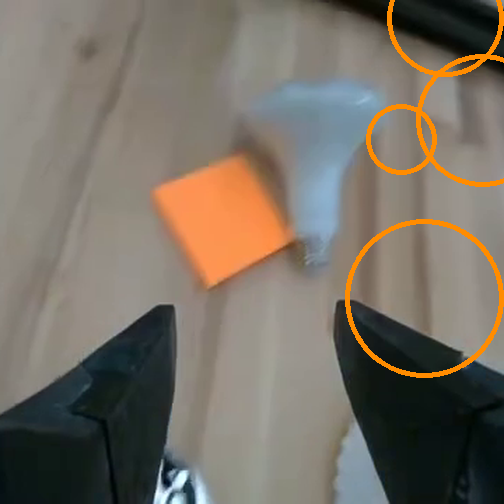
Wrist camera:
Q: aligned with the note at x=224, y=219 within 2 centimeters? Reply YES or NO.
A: NO
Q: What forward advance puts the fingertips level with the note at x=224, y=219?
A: 21 centimeters
